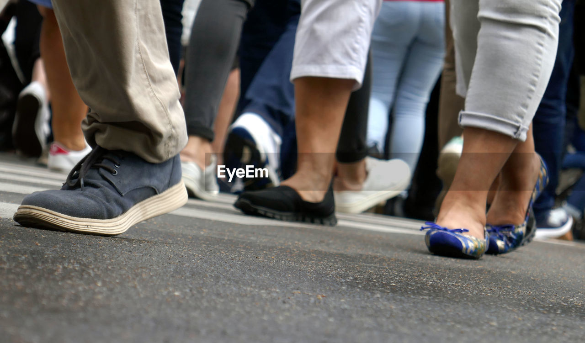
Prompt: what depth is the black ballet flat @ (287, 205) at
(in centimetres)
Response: roughly 198.0cm

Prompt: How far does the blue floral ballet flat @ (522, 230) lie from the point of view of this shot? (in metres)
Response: roughly 1.817m

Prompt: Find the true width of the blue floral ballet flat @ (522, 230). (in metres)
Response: roughly 0.092m

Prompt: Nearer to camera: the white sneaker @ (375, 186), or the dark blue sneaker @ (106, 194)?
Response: the dark blue sneaker

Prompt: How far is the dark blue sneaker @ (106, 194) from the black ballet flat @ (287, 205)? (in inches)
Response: roughly 25.0in

